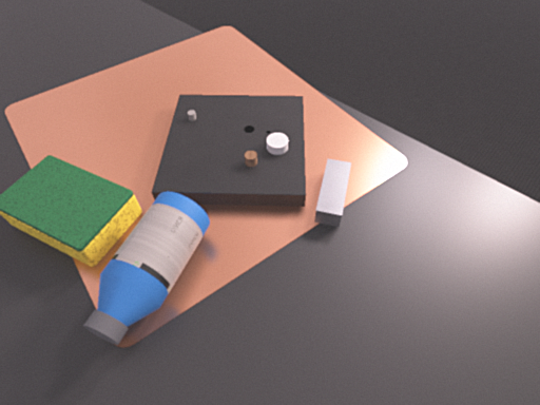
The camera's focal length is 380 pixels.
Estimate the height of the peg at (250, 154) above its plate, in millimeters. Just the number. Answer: 12
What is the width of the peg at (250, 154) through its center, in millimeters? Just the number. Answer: 13
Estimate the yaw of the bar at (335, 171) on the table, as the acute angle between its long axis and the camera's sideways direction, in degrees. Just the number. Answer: 75
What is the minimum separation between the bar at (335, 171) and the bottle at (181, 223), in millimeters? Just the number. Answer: 104
